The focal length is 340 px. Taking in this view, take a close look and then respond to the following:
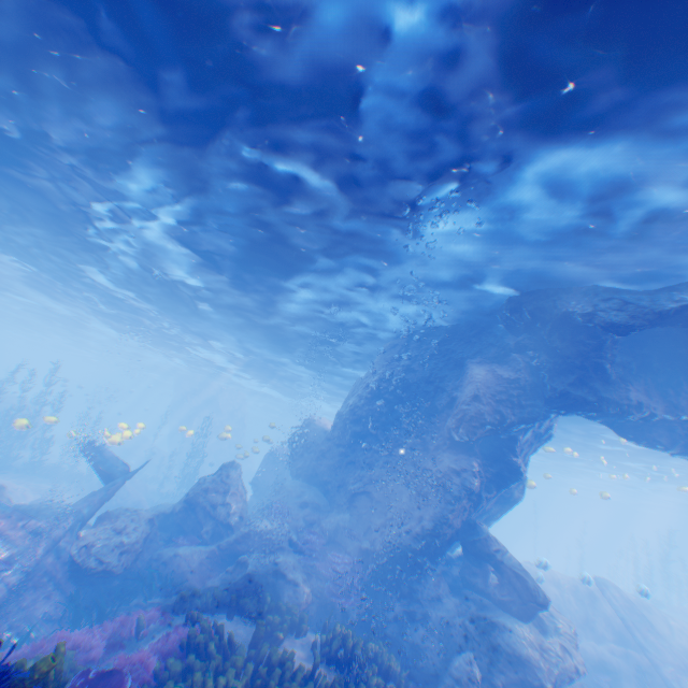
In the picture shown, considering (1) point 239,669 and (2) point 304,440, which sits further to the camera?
(2) point 304,440

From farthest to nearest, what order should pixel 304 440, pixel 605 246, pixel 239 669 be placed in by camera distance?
pixel 304 440, pixel 605 246, pixel 239 669

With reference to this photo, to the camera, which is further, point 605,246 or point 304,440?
point 304,440

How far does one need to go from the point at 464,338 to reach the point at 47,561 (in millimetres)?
16522

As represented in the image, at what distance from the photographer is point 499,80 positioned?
5766 mm

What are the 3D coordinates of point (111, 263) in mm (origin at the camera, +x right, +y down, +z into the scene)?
(-11882, -4089, 17562)

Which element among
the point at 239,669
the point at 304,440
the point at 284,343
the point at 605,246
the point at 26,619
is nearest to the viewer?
the point at 239,669

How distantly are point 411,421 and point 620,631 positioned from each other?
17.7 meters

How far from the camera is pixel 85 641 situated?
7.79 metres

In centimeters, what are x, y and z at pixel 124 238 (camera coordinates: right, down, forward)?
(-929, -447, 1453)

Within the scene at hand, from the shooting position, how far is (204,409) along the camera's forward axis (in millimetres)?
46312

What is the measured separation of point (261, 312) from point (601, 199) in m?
15.2

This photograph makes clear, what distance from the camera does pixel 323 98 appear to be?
22.3 ft

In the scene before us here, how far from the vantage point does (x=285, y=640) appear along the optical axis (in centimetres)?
893

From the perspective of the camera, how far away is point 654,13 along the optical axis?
4.61 metres

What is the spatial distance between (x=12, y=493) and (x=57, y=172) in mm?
19456

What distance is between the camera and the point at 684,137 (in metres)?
5.88

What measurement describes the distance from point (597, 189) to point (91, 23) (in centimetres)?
1051

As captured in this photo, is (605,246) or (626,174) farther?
(605,246)

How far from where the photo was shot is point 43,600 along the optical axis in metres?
10.5

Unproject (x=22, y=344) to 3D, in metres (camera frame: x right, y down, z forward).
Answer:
(-64.05, 0.11, 68.44)

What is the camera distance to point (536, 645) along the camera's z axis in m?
10.4

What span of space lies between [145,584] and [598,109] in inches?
683
